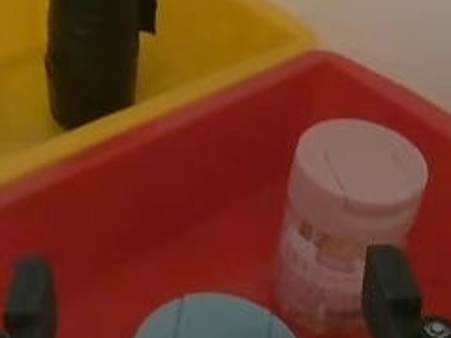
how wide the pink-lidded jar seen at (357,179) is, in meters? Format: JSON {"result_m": 0.043}
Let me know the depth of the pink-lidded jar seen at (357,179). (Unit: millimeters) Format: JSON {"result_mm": 264}
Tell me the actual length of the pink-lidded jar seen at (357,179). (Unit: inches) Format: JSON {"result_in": 3.5}
